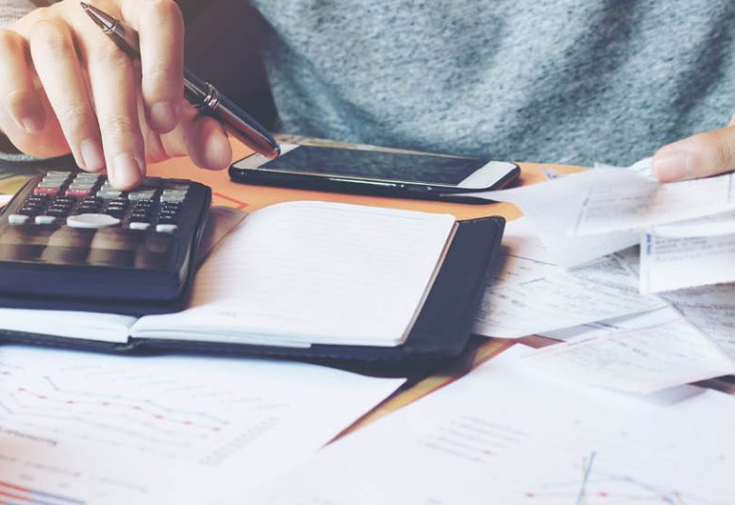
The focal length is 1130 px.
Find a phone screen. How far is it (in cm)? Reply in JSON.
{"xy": [376, 164], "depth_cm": 56.2}
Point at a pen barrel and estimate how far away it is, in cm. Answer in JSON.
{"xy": [229, 115], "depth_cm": 51.5}
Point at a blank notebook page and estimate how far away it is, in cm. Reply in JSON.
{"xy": [311, 278], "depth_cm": 41.2}
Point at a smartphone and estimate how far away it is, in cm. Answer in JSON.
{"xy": [376, 173], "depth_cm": 54.3}
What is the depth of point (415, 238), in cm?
44.3
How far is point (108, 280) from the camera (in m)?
0.394
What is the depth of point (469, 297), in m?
0.407
